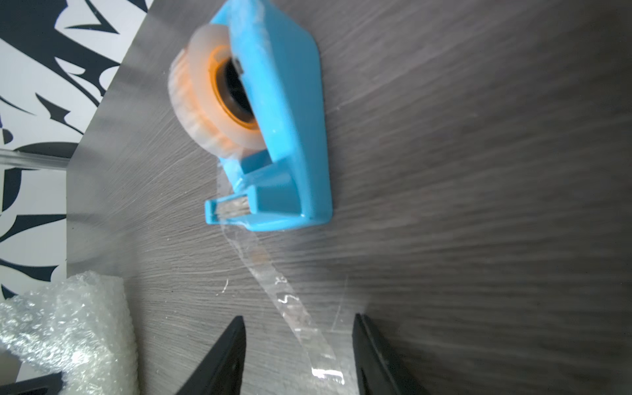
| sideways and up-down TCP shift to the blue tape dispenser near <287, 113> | Left 0.9 centimetres, up 7.6 centimetres |
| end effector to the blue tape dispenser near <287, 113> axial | 3.5 centimetres |
